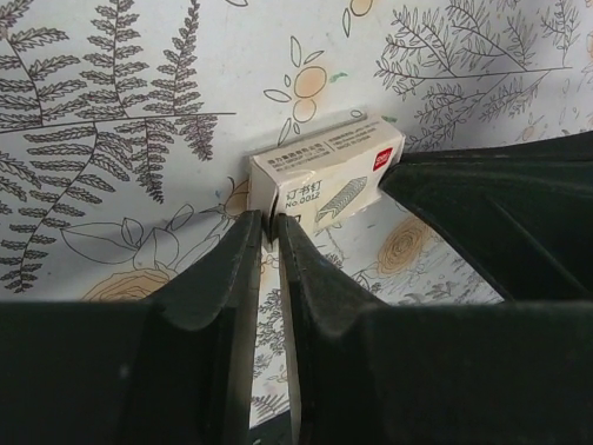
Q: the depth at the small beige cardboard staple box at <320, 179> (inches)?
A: Around 5.8 in
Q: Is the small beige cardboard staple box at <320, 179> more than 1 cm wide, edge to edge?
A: Yes
